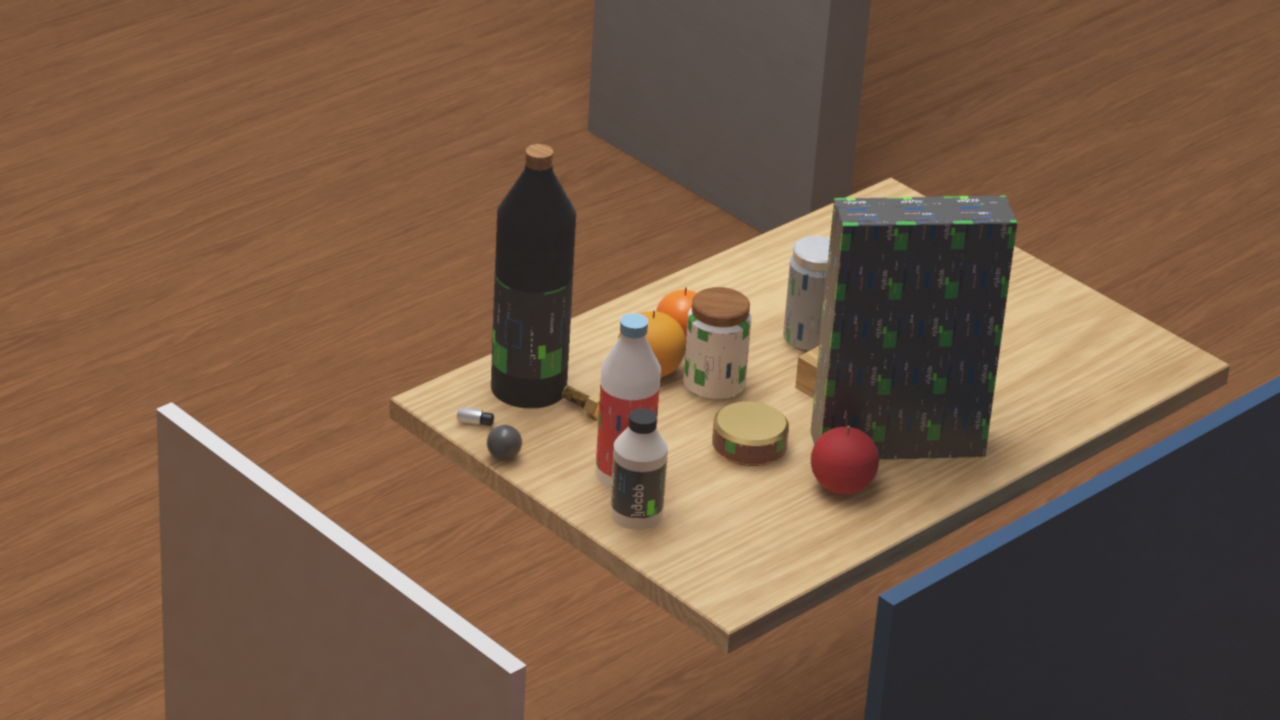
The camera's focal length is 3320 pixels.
Input: What's the z-distance of the can at 750,433 from the camera?
A: 5.29 metres
B: 3.68 metres
C: 7.59 metres
D: 2.57 metres
Output: B
Input: Who's closer to the camera, the surface at 749,697 or the bolt at 583,401?
A: the surface at 749,697
B: the bolt at 583,401
Output: B
Input: distance from camera to the surface at 597,455?
A: 3.64 metres
B: 1.92 metres
Output: A
Input: Find the real distance, not the image one, between the jar at 806,292 and the can at 750,433.
A: 0.24 metres
B: 0.71 metres
C: 0.14 metres
D: 0.41 metres
Output: A
Input: What is the Euclidean distance between the box at 914,322 and the surface at 89,150?
A: 2.29 metres
B: 1.26 metres
Output: A
Input: What's the depth to the box at 914,322?
A: 2.42 metres
B: 3.62 metres
Output: B
